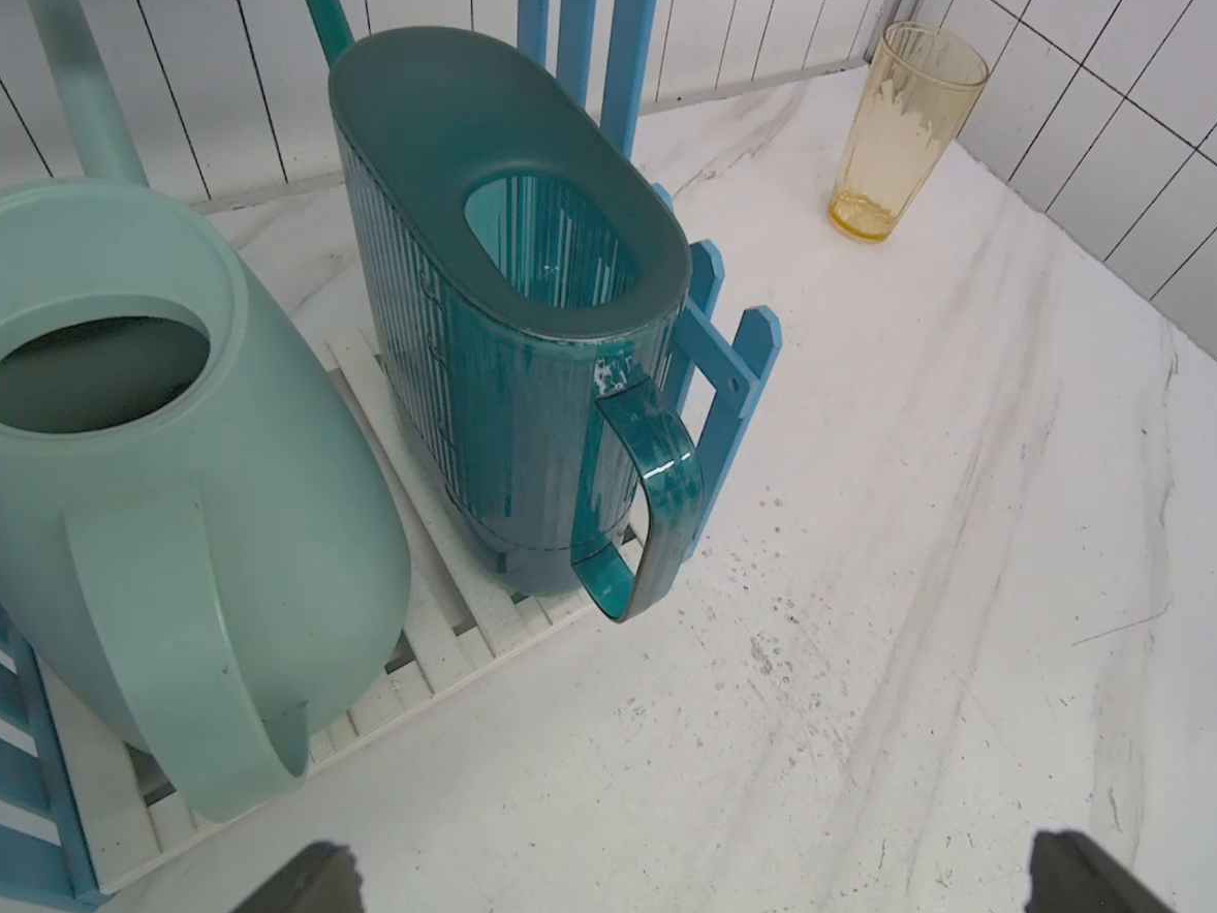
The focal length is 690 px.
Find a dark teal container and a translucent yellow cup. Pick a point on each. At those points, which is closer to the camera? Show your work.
Dark teal container: at (522, 245), depth ~ 25.6 cm
Translucent yellow cup: at (928, 72), depth ~ 47.3 cm
Compare the depths: 25.6 < 47.3
Closer: dark teal container
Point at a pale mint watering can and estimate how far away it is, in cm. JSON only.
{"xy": [156, 474], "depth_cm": 18.0}
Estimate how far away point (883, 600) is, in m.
0.411
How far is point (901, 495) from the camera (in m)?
0.457
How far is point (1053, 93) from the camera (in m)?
0.663
